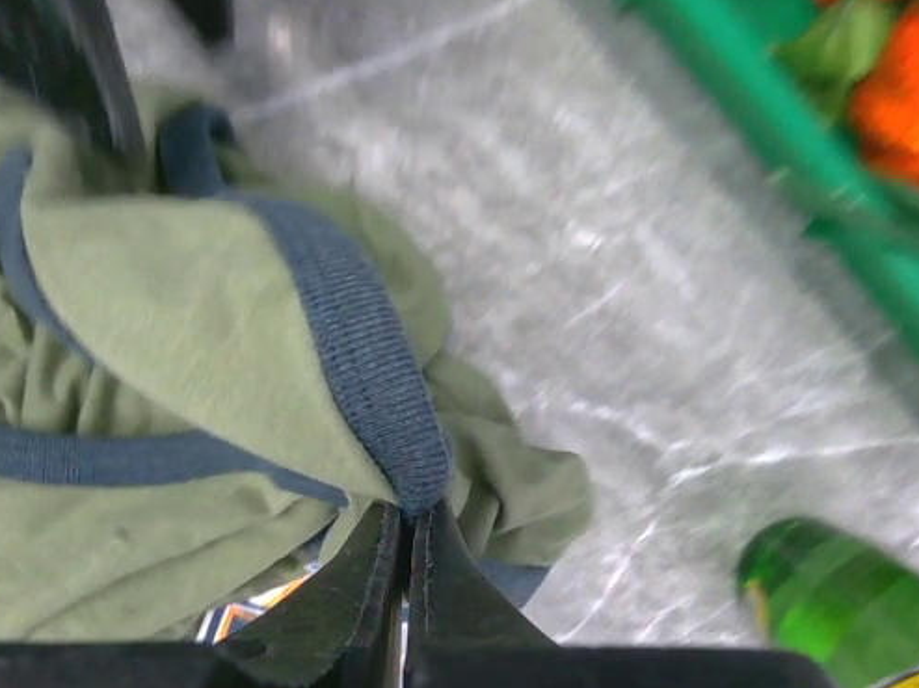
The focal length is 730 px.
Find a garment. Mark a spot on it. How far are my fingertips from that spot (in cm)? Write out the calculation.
Where the fingertips would meet: at (411, 511), depth ≈ 14.9 cm
Garment: at (90, 465), depth ≈ 23.0 cm
Forward = object depth − fingertip depth = 23.0 − 14.9 = 8.1 cm
Right of the fingertips ≈ -10.4 cm
Down from the fingertips ≈ -0.4 cm
Distance = √(forward² + right² + down²) = √(8.1² + (-10.4)² + (-0.4)²) = 13.2 cm
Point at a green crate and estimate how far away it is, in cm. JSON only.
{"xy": [722, 23], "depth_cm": 23.1}
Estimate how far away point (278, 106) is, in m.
0.277
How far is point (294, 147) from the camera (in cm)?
28.2
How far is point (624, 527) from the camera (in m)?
0.351
